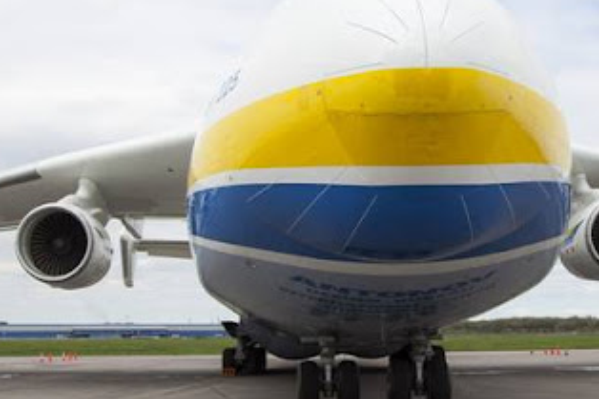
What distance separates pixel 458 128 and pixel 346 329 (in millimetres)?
2632

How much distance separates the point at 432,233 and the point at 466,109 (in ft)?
2.88

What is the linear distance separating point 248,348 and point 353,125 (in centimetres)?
1082

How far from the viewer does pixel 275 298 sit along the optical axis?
7524 millimetres

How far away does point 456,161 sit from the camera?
5989 mm

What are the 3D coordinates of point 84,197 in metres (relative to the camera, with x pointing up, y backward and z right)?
(0.03, -13.56, -3.10)

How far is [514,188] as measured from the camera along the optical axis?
6.33m

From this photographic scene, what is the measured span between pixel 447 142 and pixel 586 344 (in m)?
30.7

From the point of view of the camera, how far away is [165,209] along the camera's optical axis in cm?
1551

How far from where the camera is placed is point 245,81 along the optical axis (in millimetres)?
7079

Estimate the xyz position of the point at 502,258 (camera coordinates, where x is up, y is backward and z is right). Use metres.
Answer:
(-0.43, -6.79, 1.48)

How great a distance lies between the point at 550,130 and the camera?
6706 millimetres

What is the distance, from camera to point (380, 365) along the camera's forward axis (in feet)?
58.3

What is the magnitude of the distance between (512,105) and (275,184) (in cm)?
169

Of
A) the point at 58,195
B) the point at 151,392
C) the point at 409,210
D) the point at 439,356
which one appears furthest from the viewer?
the point at 58,195

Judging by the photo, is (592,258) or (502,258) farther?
(592,258)

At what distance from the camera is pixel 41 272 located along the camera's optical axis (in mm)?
12144

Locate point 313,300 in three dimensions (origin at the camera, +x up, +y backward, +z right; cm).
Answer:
(-79, -731, 11)

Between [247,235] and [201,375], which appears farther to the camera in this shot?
[201,375]

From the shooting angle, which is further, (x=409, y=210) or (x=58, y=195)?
(x=58, y=195)

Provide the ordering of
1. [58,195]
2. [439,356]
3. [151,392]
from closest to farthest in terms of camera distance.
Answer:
[439,356] < [151,392] < [58,195]

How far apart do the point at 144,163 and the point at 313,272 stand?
6.87 metres

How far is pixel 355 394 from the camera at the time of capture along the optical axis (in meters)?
8.59
